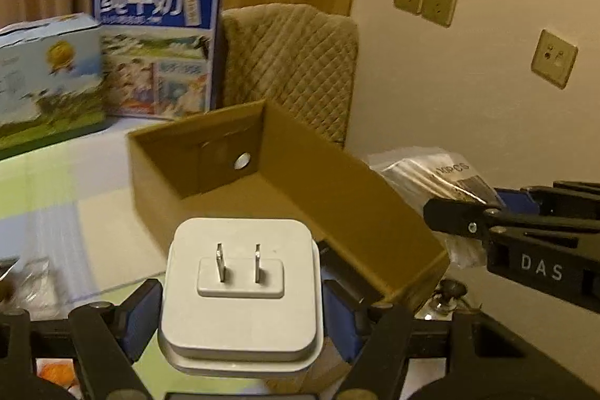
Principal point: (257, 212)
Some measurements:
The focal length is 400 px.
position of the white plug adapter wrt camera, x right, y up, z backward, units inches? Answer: (0.0, -1.5, -5.2)
